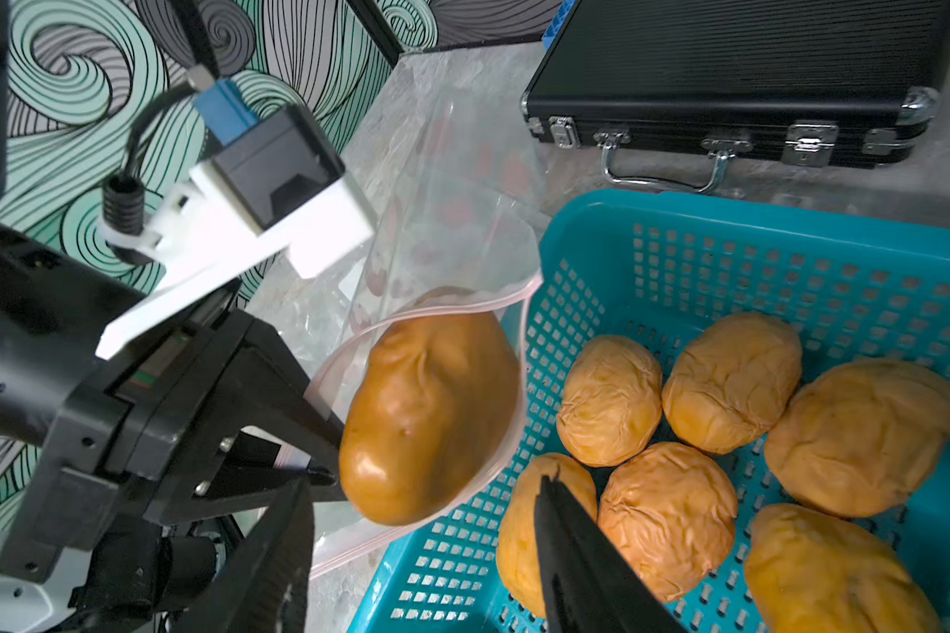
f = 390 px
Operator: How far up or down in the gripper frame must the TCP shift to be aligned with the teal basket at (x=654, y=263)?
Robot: down by 0.032m
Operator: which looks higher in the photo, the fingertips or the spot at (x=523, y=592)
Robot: the fingertips
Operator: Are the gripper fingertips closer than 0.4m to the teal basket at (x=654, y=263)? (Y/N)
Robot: Y
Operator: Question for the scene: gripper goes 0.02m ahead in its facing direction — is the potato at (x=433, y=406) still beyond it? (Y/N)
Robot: Y
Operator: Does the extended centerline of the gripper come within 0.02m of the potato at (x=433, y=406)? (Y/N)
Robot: Y
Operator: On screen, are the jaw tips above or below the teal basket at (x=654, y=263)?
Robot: below
